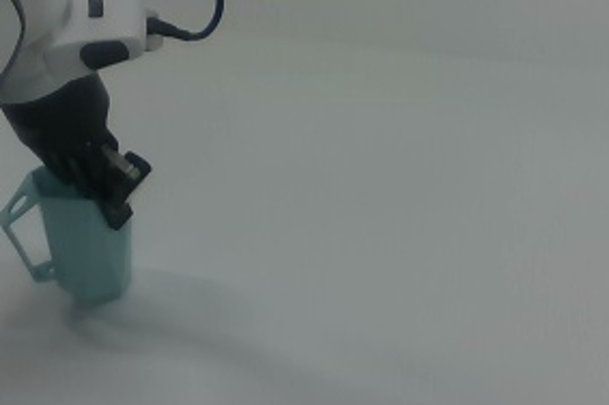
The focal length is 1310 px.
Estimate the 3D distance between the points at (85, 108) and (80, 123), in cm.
1.2
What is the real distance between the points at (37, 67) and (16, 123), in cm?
7.0
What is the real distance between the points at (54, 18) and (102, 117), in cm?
10.3
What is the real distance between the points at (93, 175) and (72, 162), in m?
0.034
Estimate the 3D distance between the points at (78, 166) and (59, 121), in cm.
6.1
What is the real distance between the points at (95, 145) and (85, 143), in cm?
0.9
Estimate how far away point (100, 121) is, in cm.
94.5
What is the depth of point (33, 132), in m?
0.928
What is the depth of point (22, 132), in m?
0.934
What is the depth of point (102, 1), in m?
0.902
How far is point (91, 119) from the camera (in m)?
0.936
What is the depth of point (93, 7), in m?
0.896
